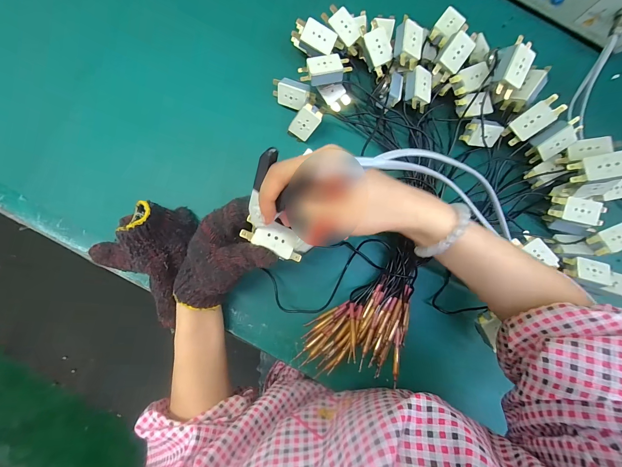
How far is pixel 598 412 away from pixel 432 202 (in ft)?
0.57

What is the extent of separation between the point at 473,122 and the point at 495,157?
0.179 ft

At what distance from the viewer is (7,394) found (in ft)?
3.23

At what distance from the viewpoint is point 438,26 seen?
0.34 metres

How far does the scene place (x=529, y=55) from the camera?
0.31 meters

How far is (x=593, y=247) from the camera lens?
33.2 centimetres

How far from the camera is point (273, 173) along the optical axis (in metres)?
0.20

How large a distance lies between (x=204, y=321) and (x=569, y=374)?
32.2 cm

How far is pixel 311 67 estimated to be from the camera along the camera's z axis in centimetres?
32.7

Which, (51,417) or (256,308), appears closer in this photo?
(256,308)

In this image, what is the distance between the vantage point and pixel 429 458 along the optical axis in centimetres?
19.3

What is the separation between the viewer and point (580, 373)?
0.665 feet

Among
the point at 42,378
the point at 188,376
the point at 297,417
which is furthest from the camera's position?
the point at 42,378

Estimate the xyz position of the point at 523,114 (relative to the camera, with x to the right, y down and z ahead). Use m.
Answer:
(0.246, -0.138, 0.332)

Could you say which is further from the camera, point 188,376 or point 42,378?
point 42,378

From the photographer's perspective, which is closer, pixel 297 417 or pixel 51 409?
pixel 297 417

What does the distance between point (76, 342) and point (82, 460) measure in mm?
439

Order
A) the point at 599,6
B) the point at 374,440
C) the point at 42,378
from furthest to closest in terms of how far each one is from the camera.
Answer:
1. the point at 42,378
2. the point at 599,6
3. the point at 374,440

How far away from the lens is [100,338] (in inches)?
42.34

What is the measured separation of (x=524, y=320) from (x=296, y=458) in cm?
21.8

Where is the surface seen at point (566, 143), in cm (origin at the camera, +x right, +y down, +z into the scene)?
(29.7, -10.4, 33.2)

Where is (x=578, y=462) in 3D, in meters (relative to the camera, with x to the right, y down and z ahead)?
(0.174, 0.149, 0.186)

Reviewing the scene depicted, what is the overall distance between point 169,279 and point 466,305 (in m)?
0.36
